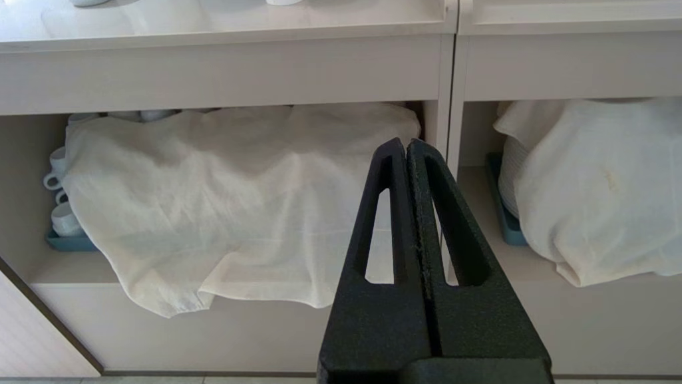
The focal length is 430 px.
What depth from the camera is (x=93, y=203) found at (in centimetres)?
87.1

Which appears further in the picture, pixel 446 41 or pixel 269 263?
pixel 269 263

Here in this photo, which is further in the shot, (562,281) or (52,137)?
(52,137)

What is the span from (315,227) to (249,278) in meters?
0.166

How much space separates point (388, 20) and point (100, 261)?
77.9 centimetres

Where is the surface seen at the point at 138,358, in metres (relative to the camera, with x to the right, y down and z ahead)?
(-0.483, 0.396, 1.081)

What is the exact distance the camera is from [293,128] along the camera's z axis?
2.805 ft

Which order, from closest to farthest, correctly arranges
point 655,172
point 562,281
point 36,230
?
point 655,172 < point 562,281 < point 36,230

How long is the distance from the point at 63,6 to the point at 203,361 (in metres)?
0.800

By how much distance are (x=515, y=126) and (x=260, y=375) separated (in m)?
0.843

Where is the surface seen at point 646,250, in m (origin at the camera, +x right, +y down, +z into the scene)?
(0.553, 0.106, 0.749)

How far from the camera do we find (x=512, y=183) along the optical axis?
2.714 feet

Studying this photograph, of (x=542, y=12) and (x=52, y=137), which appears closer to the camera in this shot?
(x=542, y=12)

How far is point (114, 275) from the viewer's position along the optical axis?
0.902 m

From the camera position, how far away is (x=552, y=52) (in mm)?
490

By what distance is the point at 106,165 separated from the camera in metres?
0.870

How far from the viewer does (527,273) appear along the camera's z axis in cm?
79.7

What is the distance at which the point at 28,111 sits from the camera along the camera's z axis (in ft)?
2.050

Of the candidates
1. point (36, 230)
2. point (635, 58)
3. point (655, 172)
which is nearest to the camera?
point (635, 58)

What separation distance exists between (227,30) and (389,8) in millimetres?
198

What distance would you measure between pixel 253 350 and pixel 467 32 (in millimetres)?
837

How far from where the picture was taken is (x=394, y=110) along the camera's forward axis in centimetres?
83.4

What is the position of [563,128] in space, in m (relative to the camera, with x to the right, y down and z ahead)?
(0.359, -0.102, 0.672)
